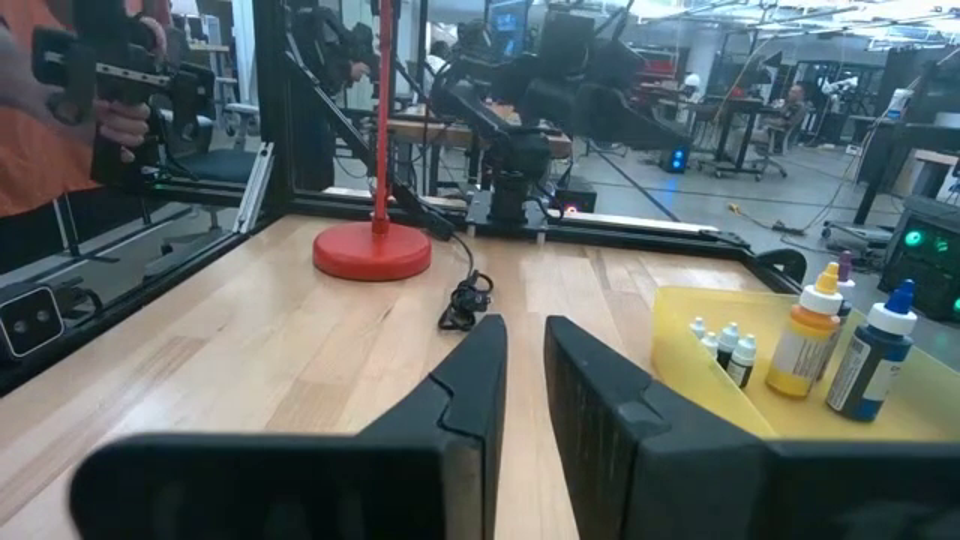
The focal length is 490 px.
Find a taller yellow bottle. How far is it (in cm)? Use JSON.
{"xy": [815, 321], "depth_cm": 39.7}
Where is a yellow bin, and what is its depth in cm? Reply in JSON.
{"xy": [918, 417], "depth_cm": 40.3}
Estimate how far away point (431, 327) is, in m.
0.476
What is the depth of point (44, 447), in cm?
29.5
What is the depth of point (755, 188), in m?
3.956
